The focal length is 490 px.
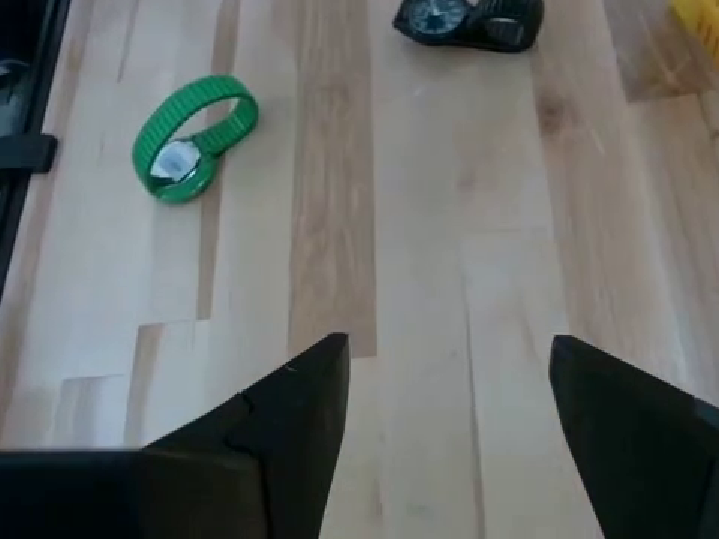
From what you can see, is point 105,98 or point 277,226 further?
point 105,98

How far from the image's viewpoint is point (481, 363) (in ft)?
0.702

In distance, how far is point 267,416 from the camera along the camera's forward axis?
69 mm

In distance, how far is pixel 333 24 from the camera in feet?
0.996

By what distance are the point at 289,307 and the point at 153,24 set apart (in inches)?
9.46

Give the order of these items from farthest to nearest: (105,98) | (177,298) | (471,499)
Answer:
(105,98) → (177,298) → (471,499)

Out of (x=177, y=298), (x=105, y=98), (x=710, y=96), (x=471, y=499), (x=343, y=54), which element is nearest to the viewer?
(x=471, y=499)

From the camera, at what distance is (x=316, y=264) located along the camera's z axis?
25.4 cm

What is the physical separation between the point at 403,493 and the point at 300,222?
144 millimetres

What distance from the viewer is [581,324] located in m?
0.206

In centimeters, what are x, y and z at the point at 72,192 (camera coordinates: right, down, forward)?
(-17.9, -4.8, 32.1)

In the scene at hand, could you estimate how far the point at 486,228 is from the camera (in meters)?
0.233

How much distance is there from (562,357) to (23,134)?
375 millimetres

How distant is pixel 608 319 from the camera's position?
0.203 meters

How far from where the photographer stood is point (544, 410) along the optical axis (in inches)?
7.87

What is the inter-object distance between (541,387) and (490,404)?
2.3 cm

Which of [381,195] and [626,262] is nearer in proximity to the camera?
[626,262]

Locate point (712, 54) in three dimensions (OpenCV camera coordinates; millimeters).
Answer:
(169, -103, 218)

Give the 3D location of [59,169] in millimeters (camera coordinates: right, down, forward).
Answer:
(-193, -64, 331)

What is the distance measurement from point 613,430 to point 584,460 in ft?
0.044

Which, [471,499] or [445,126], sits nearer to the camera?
[471,499]

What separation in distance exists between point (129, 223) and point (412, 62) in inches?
7.50

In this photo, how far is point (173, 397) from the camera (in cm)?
25.5
